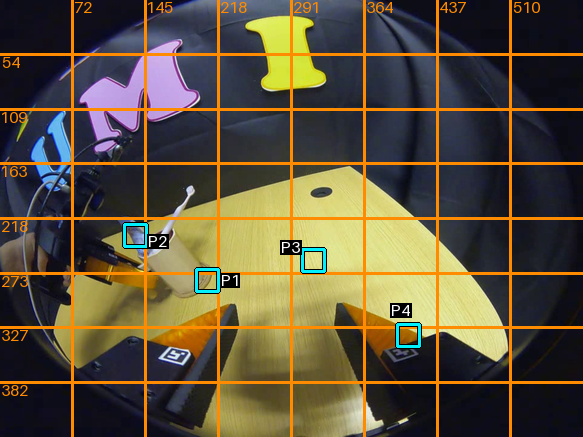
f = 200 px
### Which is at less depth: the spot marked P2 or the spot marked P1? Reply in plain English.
It looks like the spot marked P2 is nearer.

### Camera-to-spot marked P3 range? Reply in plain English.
That's 29.3 cm.

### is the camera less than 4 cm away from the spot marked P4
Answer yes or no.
no

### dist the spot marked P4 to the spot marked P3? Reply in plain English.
21.8 cm or so.

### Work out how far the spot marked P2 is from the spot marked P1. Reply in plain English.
It's about 14.8 cm.

